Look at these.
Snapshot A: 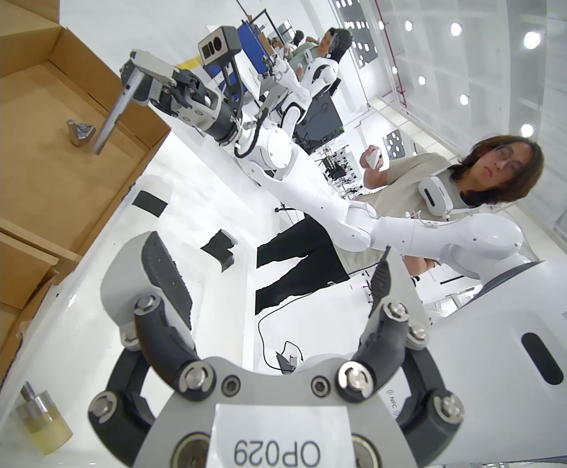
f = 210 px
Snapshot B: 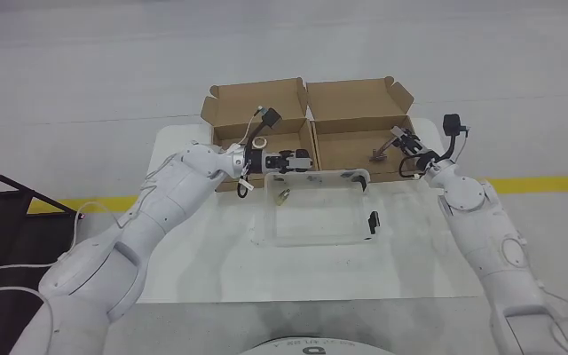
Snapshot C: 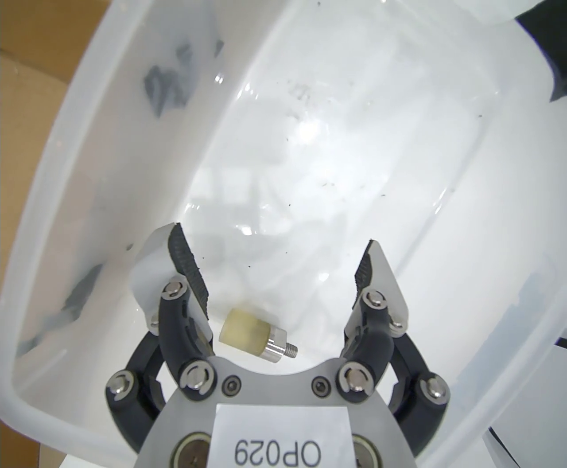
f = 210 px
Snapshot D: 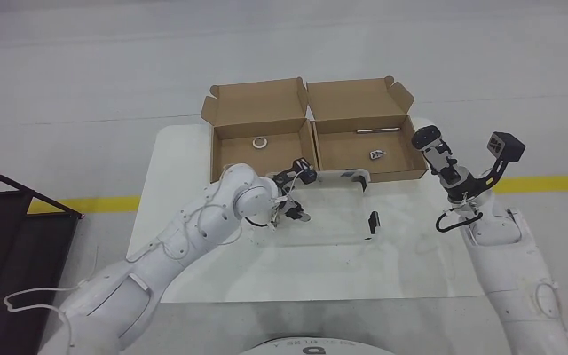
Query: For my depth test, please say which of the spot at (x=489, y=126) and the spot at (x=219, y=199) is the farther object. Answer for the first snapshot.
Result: spot at (x=489, y=126)
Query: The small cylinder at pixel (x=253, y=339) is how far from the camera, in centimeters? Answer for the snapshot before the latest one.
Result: 15.7
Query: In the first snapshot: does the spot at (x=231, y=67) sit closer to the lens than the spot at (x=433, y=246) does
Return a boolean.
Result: true
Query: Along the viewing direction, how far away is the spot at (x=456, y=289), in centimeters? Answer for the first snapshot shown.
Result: 421.9
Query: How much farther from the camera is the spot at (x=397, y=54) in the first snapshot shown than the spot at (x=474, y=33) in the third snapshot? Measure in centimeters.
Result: 454.9
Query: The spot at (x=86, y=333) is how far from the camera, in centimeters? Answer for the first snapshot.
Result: 21.5
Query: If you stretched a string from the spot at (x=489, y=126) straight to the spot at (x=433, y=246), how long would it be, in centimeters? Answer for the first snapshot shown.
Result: 516.0
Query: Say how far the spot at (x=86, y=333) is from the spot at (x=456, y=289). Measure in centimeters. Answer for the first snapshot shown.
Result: 572.4
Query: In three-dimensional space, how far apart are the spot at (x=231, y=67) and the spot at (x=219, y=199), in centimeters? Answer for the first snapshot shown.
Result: 29.7
